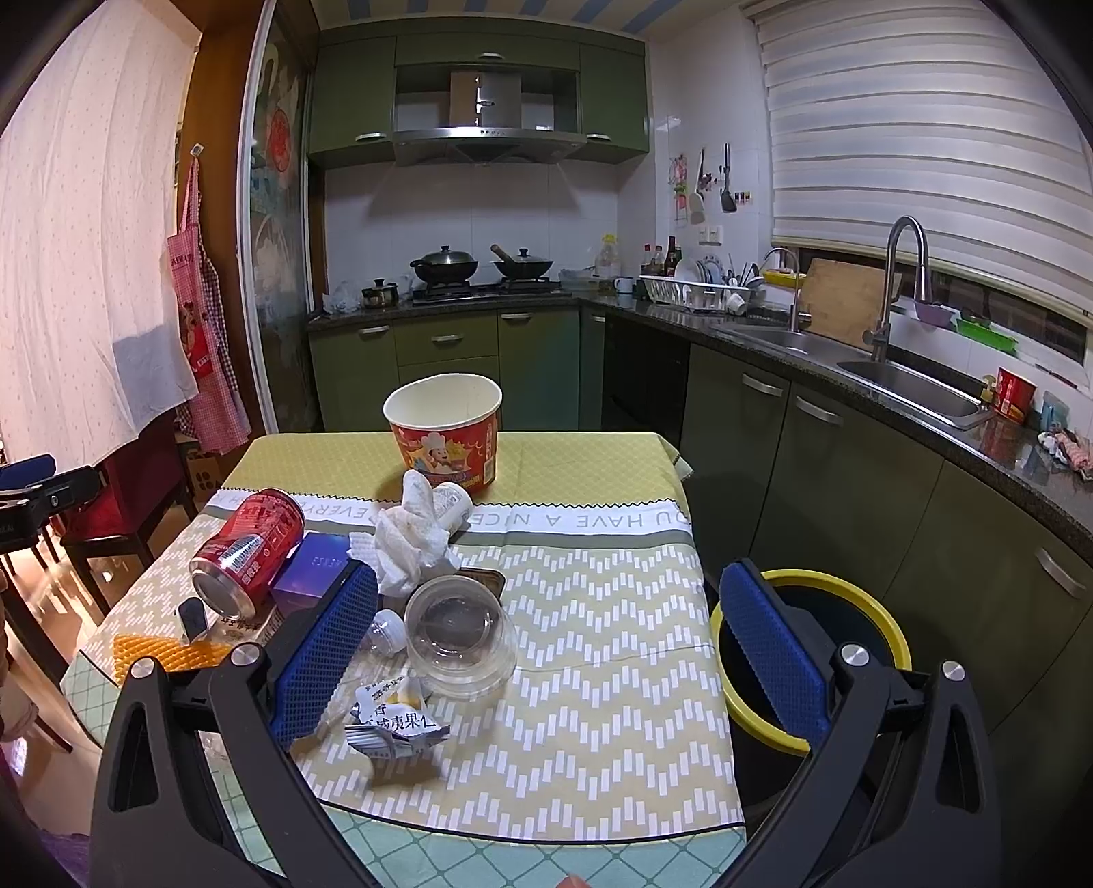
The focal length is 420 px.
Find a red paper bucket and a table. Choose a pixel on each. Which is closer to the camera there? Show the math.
Red paper bucket: at (445, 431), depth ≈ 41.8 cm
Table: at (602, 684), depth ≈ 26.2 cm
Compare the depths: 26.2 < 41.8
Closer to the camera: table
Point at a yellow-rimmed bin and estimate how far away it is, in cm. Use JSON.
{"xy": [854, 615], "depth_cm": 35.3}
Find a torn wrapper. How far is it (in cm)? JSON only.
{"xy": [393, 728], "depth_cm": 18.2}
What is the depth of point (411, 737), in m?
0.179
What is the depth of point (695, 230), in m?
1.776
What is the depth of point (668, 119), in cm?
166.6
